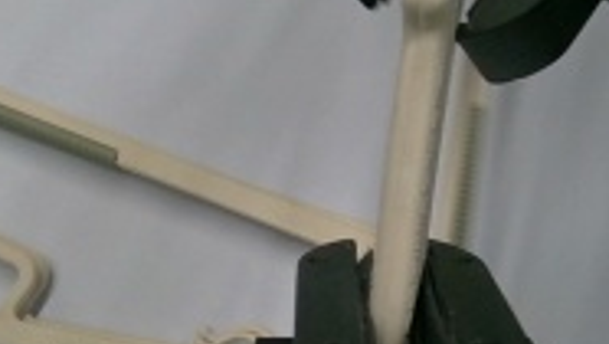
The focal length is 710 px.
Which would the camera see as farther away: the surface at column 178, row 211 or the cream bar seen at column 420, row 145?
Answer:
The surface at column 178, row 211
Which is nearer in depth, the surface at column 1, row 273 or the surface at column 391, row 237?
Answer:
The surface at column 391, row 237
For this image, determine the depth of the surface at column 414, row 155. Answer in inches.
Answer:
3.6 inches
